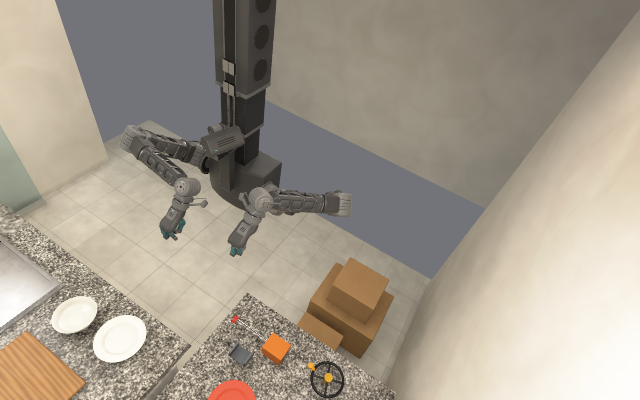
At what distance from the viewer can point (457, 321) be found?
152.9cm

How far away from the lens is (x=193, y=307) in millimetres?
2533

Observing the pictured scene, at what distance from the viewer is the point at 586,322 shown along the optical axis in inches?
26.70

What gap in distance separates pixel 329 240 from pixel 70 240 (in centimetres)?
206.2

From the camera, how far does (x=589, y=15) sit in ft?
8.24

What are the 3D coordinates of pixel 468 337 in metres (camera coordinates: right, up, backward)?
(0.540, -0.500, -1.282)

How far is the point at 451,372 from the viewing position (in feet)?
4.12

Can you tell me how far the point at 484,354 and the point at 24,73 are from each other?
3.14 meters

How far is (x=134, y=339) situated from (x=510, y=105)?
10.747 feet

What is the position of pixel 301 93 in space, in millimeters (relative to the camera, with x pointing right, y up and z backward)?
(-220, 1267, -4193)

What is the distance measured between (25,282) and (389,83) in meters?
3.23

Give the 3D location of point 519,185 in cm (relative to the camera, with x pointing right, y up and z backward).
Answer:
(99.6, 7.2, -175.9)

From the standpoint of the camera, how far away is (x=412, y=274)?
306.1cm

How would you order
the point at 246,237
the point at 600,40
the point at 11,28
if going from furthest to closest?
the point at 600,40, the point at 11,28, the point at 246,237

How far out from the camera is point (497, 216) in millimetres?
1858

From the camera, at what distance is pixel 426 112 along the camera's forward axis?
3.54m

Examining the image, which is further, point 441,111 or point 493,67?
point 441,111

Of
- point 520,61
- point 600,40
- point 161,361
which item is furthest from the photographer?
point 520,61

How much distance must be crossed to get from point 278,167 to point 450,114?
2.41 metres

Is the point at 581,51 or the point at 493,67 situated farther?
the point at 493,67

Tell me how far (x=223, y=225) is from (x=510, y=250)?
7.646 feet

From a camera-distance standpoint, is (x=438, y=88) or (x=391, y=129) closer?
(x=438, y=88)

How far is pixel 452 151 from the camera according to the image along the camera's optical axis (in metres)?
3.64
